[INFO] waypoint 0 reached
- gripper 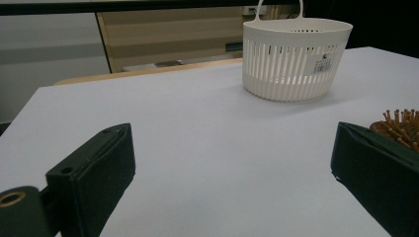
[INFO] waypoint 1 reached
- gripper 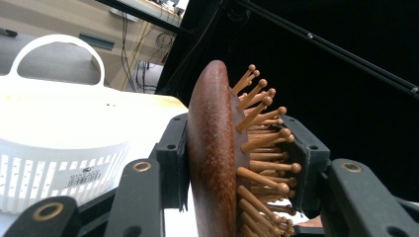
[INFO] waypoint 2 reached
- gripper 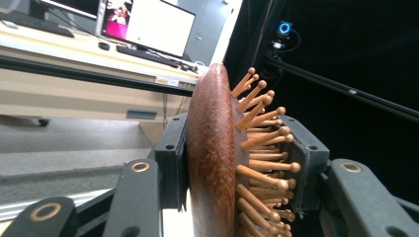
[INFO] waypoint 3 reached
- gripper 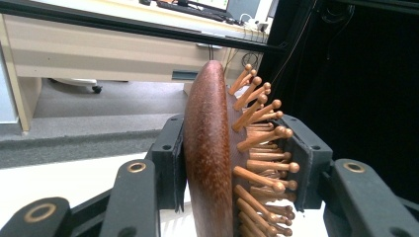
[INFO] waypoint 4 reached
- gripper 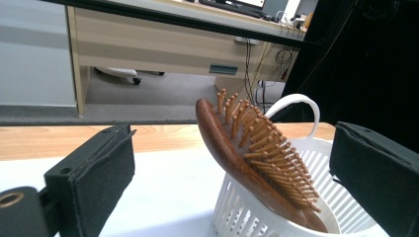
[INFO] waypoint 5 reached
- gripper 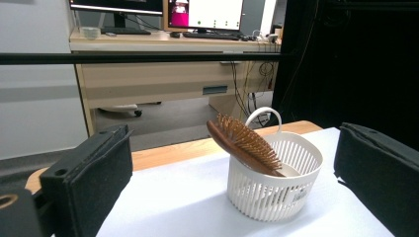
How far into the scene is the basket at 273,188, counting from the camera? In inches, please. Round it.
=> 12 inches.
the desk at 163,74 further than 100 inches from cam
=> No.
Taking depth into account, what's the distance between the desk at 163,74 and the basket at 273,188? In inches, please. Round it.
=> 50 inches.
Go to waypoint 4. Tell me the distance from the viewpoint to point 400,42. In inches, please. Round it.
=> 44 inches.
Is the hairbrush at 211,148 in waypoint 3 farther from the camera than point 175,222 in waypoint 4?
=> No.
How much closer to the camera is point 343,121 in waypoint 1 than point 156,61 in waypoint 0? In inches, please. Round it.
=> 14 inches.
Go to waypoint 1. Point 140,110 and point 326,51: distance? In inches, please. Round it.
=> 40 inches.
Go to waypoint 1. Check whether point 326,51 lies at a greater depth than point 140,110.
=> Yes.
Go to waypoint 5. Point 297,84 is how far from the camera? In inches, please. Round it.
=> 59 inches.
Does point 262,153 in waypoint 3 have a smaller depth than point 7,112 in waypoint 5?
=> Yes.
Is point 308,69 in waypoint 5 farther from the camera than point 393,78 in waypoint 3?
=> Yes.
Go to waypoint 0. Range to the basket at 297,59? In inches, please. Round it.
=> 11 inches.
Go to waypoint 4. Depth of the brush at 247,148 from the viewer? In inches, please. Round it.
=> 5 inches.
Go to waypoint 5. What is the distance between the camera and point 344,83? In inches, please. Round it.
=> 56 inches.
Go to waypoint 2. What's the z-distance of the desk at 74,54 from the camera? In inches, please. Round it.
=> 42 inches.
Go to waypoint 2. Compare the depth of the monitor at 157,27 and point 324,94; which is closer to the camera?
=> Point 324,94.
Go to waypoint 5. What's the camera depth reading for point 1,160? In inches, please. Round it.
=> 49 inches.
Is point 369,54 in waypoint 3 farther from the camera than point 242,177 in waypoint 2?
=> Yes.
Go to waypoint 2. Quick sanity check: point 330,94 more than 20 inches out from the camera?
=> Yes.
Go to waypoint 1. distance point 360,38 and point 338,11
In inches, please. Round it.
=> 7 inches.
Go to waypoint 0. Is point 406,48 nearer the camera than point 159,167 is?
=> No.
